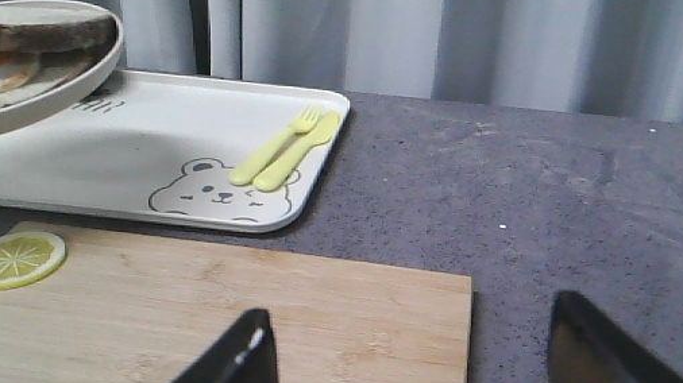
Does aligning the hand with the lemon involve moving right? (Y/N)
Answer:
N.
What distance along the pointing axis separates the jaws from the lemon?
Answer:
28.8cm forward.
